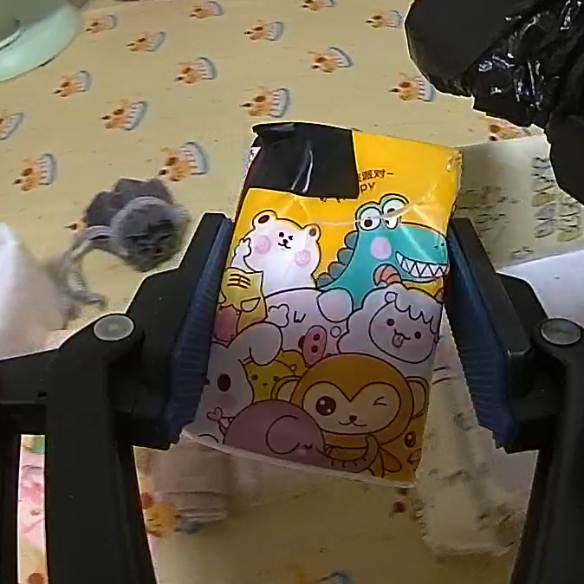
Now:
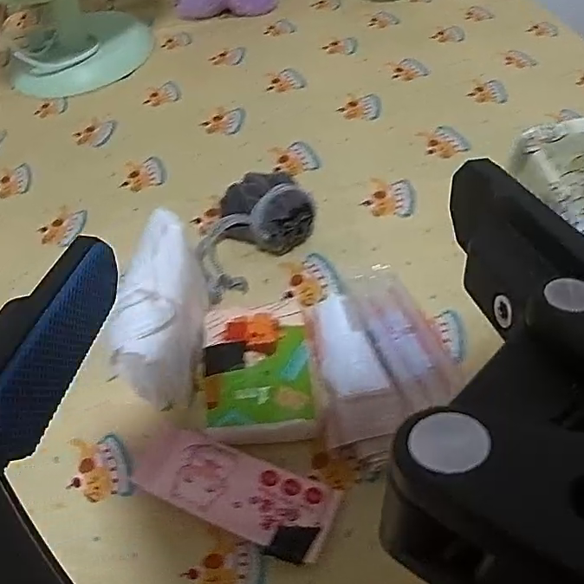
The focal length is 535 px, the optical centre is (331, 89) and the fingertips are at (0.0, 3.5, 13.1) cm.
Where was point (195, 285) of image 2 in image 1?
[36, 303]
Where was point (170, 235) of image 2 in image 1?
[4, 254]
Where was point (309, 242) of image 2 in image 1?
[176, 258]
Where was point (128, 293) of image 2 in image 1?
out of view
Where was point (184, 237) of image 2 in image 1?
[22, 255]
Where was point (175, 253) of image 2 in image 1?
[6, 273]
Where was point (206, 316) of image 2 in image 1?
[50, 335]
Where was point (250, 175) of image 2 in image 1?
[122, 182]
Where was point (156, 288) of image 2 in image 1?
out of view
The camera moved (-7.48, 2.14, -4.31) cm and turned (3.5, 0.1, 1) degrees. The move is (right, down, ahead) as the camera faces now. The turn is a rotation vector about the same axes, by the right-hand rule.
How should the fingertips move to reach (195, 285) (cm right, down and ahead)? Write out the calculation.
Match in image 1: (36, 303)
Lens distortion: too large to triangulate
Depth ≈ 25.0 cm
Right of the camera ≈ -6.8 cm
Down from the camera ≈ 9.8 cm
Offset = (right, down, depth) − fingertips = (-6.8, 9.8, 25.0) − (0.0, 3.5, 13.1) = (-6.8, 6.3, 11.9) cm
Between the fingers? no
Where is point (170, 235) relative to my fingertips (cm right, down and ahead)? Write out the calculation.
Match in image 1: (4, 254)
Lens distortion: too large to triangulate
Depth ≈ 24.8 cm
Right of the camera ≈ -7.9 cm
Down from the camera ≈ 7.2 cm
Offset = (right, down, depth) − fingertips = (-7.9, 7.2, 24.8) − (0.0, 3.5, 13.1) = (-7.9, 3.7, 11.7) cm
Between the fingers? no
